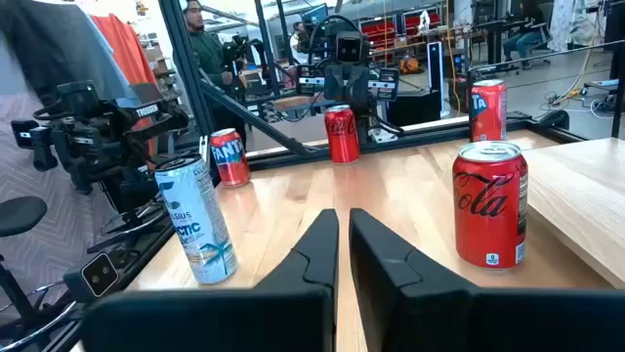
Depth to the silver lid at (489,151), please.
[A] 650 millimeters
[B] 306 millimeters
B

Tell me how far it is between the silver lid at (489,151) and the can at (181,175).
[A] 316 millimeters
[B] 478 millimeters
A

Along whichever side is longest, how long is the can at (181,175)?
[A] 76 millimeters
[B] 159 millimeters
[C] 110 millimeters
B

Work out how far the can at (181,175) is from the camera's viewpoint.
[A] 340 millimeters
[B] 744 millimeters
A

